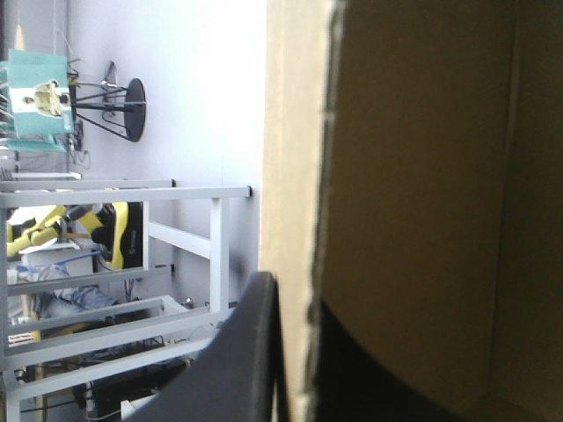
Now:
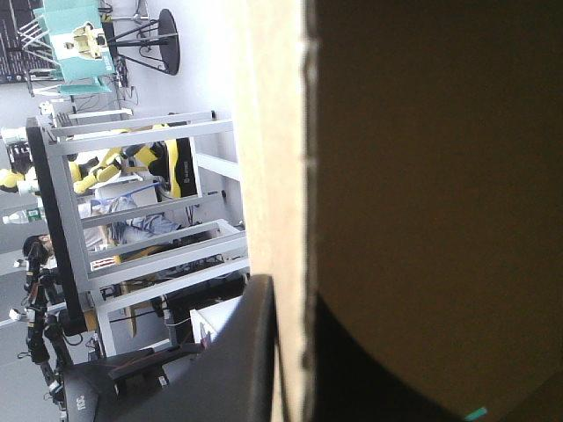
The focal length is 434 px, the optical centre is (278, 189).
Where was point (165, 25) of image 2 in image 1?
[134, 93]
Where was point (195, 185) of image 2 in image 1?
[142, 257]
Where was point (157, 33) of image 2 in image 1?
[124, 100]
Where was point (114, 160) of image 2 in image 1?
[55, 222]
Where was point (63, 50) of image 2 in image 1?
[21, 104]
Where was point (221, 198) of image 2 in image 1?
[169, 272]
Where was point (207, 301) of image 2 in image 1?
[142, 391]
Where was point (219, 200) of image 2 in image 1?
[166, 275]
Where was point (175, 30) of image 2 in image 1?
[143, 99]
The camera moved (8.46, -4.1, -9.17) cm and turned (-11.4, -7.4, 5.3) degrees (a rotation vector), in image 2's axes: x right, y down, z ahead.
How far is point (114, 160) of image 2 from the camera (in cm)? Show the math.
Match in image 1: (55, 222)
Lens distortion: small
Corrected for the turn = (55, 222) rotated by (11.4, 7.4, -5.3) degrees = (122, 153)
Disparity in x = 122 - 114 = 8 px, too small to triangulate
Depth ≈ 313.9 cm
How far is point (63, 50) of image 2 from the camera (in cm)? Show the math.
Match in image 1: (21, 104)
Lens distortion: small
Corrected for the turn = (21, 104) rotated by (11.4, 7.4, -5.3) degrees = (70, 41)
Disparity in y = 41 - 50 = -9 px, too small to triangulate
Depth ≈ 274.5 cm
